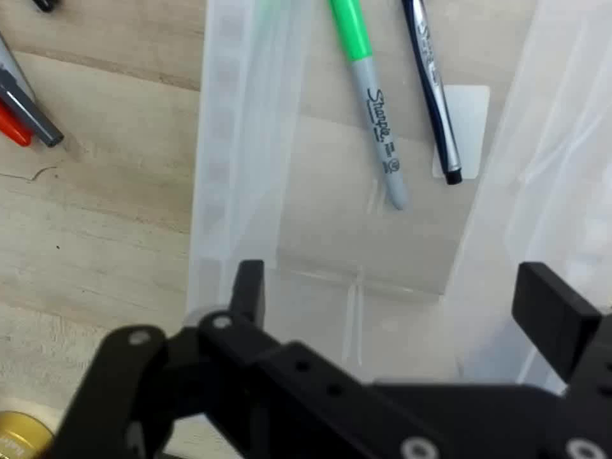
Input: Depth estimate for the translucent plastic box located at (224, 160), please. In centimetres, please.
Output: 15.9 centimetres
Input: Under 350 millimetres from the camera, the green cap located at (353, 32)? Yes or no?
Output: yes
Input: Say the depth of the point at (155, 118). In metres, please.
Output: 0.281 metres
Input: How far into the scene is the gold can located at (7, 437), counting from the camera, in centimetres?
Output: 37.4 centimetres
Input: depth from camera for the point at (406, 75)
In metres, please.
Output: 0.251 metres
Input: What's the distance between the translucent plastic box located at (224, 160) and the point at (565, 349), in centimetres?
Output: 11.9 centimetres
